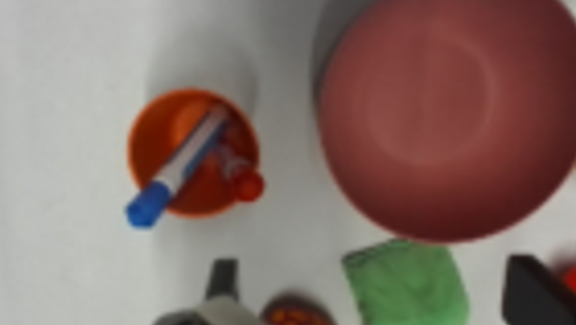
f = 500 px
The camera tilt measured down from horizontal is 79°.
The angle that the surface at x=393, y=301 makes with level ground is 42°.
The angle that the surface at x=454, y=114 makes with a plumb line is 89°.
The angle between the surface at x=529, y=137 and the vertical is 28°.
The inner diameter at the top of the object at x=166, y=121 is 74 millimetres.
